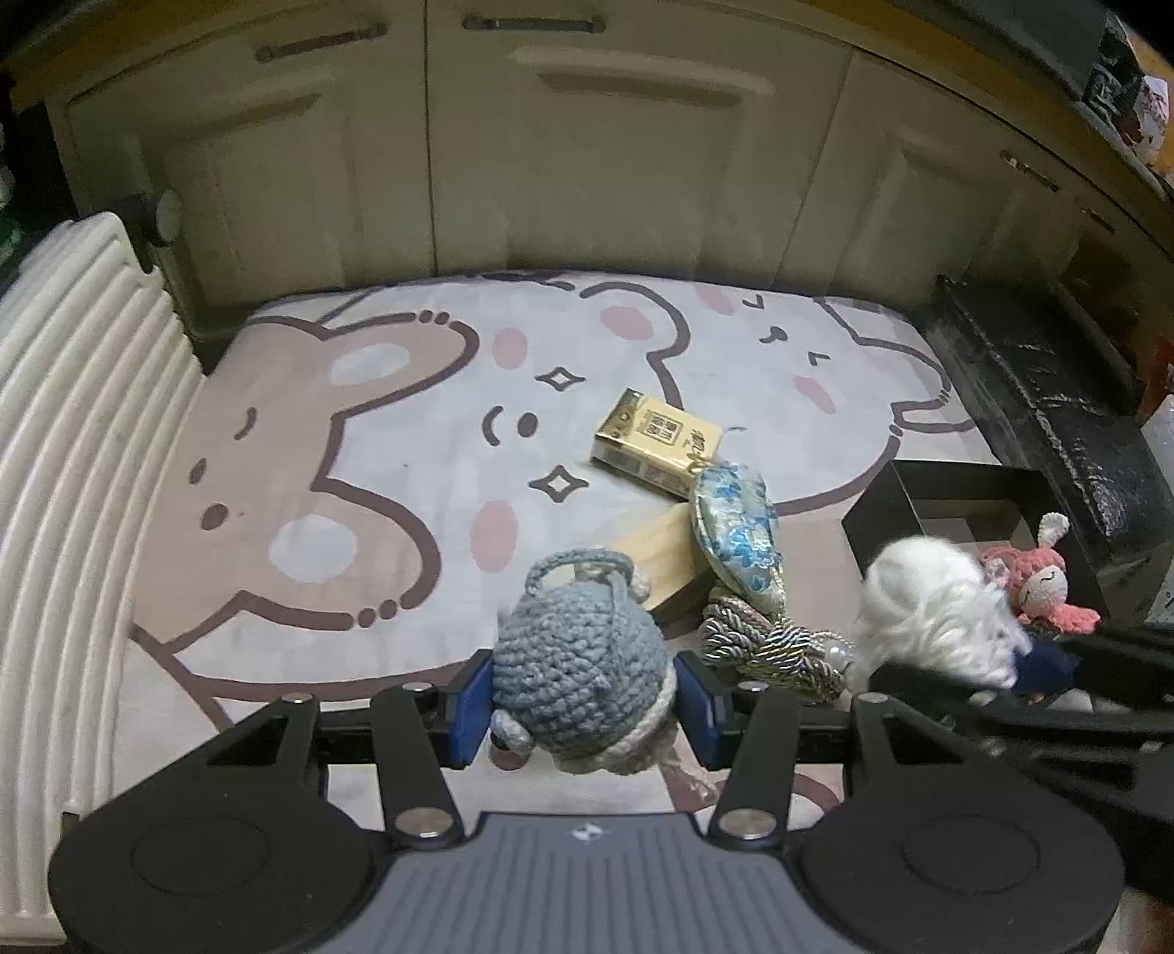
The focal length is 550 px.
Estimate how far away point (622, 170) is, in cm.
40.8
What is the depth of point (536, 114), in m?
0.35
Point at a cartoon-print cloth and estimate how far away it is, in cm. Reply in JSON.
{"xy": [381, 455], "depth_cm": 35.8}
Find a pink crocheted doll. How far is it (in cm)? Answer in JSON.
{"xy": [1033, 577], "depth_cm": 31.3}
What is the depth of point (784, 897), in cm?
4.7
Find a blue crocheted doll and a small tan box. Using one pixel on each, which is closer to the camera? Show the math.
Blue crocheted doll: pixel (585, 677), depth ≈ 12.5 cm
Small tan box: pixel (646, 439), depth ≈ 35.0 cm
Depths: 12.5 < 35.0
Closer to the camera: blue crocheted doll
